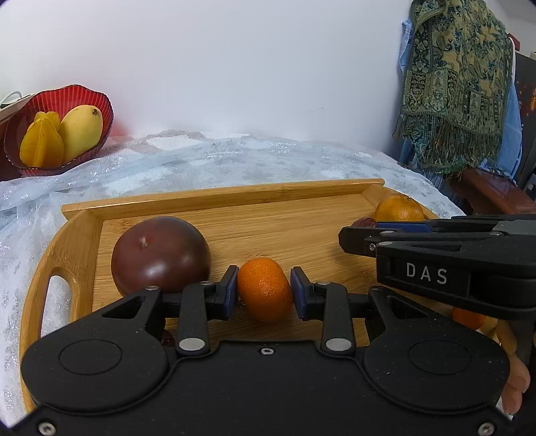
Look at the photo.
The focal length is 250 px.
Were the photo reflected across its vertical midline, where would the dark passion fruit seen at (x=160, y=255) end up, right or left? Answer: Right
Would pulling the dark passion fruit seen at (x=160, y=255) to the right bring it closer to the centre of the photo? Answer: Yes
